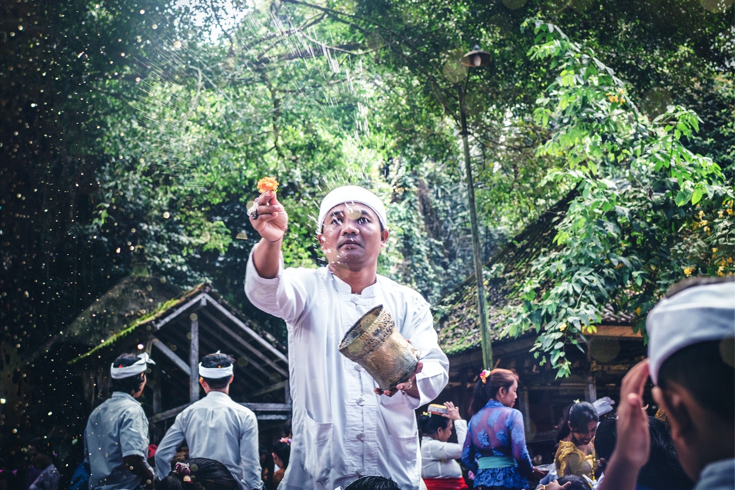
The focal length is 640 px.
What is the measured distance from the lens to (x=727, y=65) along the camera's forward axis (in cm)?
1113

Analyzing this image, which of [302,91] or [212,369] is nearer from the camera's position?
[212,369]

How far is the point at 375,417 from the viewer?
274 cm

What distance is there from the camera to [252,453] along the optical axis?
5375mm

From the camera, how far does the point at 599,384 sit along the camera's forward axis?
9938mm

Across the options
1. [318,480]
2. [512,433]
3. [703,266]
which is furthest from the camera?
[703,266]

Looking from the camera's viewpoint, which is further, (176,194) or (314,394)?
(176,194)

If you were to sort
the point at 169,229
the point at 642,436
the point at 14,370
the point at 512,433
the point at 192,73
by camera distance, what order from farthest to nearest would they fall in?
the point at 169,229
the point at 192,73
the point at 14,370
the point at 512,433
the point at 642,436

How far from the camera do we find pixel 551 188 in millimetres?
12711

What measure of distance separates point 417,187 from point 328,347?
19523mm

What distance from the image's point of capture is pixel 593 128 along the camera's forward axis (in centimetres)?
712

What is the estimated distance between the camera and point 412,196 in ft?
65.2

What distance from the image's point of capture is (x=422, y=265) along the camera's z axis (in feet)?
62.9

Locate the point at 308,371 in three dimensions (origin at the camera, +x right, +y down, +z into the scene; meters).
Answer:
(-0.26, 0.56, 2.83)

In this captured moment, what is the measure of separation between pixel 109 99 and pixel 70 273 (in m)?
4.75

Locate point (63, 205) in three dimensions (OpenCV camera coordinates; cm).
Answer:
(-584, -76, 1221)

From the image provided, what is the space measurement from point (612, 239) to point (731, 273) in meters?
1.22

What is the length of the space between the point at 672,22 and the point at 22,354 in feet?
42.0

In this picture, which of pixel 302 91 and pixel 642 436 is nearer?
pixel 642 436

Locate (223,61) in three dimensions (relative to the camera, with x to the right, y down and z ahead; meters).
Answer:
(-2.96, -3.75, 13.01)

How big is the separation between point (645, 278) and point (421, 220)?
14202 millimetres

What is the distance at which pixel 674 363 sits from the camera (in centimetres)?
132

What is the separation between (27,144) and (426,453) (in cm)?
651
